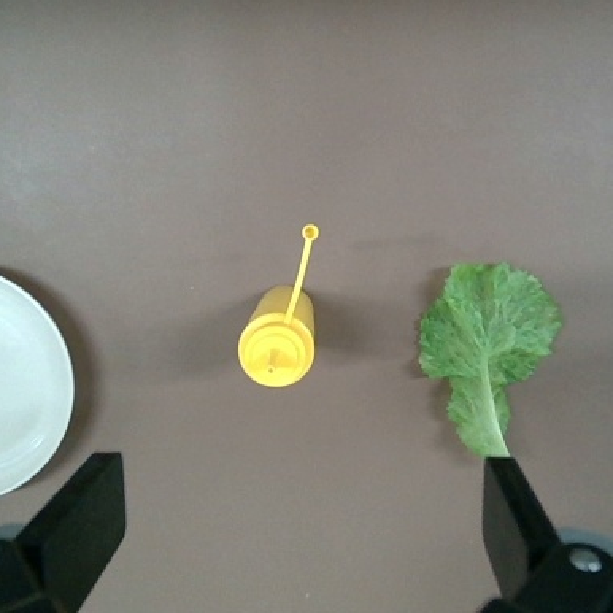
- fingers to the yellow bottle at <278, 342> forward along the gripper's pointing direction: 208 millimetres
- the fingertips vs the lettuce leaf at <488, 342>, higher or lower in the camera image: lower
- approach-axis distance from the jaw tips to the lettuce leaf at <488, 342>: 341 millimetres
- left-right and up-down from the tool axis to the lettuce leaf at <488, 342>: right by 129 millimetres, down by 59 millimetres
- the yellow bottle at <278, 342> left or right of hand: left
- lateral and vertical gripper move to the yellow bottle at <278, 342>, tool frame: left by 31 millimetres, down by 22 millimetres
